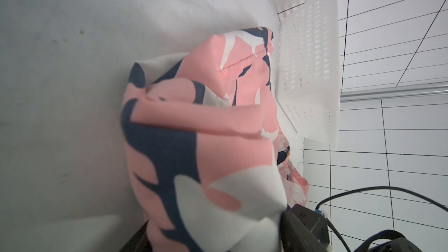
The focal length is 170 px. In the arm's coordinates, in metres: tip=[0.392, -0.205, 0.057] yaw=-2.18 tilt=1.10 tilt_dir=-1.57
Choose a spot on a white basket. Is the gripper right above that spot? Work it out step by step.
White basket: pixel (307, 66)
Where the gripper would land: (167, 204)
Gap right in the picture ≈ 0.251 m
Gap up in the picture ≈ 0.159 m
Picture right, in the arm's axes = (cos(yaw), sin(yaw)) = (cos(-2.18), sin(-2.18)) = (-0.572, -0.820)
Picture up, in the arm's axes = (-sin(yaw), cos(yaw)) = (0.820, -0.572)
Move = gap right × picture right + gap up × picture up = 0.251 × (-0.572, -0.820) + 0.159 × (0.820, -0.572) = (-0.013, -0.297) m
Target = tip + move = (0.392, -0.205) + (-0.013, -0.297) = (0.379, -0.502) m
Distance to move = √((-0.013)² + (-0.297)²) = 0.297 m
Lined up (within 0.02 m)? 0.297 ≥ 0.02, so no
